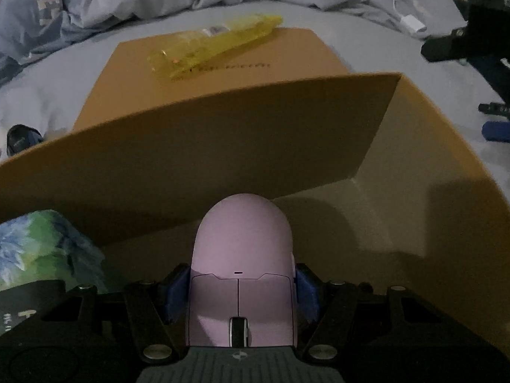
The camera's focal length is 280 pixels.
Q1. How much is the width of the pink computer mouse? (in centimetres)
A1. 5

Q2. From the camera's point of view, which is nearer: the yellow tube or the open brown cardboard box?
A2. open brown cardboard box

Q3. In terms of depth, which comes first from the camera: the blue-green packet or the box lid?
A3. blue-green packet

